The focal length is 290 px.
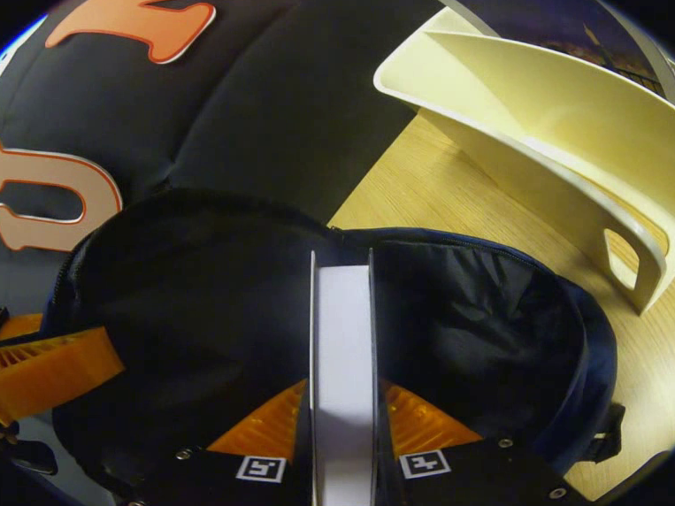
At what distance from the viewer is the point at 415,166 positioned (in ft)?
1.32

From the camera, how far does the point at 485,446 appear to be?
0.202ft

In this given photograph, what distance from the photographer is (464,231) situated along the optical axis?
0.30 metres

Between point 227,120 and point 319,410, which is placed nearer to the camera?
point 319,410

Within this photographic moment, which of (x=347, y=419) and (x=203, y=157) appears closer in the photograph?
(x=347, y=419)

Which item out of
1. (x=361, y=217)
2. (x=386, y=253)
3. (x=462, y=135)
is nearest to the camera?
(x=462, y=135)

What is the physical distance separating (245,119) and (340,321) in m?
0.35

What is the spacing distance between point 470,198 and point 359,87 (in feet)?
0.82

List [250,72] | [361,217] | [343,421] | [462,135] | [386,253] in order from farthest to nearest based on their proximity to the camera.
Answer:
[361,217] → [250,72] → [386,253] → [462,135] → [343,421]

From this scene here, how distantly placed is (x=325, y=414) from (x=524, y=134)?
32.7 centimetres

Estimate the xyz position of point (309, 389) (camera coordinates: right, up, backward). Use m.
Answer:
(-0.014, -0.077, -0.126)

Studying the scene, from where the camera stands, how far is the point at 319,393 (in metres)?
0.12

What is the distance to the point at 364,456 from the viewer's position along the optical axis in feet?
0.32

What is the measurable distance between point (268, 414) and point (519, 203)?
298mm

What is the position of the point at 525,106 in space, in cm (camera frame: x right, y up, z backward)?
(19.0, 16.9, -20.4)

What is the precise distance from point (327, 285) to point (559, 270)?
20.8 centimetres

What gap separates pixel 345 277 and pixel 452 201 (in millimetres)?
238

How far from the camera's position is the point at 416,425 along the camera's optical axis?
0.09 meters

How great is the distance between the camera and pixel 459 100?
0.646 feet

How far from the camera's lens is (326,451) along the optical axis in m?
0.10

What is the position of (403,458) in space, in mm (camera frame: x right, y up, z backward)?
(21, -71, -64)

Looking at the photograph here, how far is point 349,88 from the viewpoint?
14.23 inches

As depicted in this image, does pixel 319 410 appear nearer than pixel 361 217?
Yes
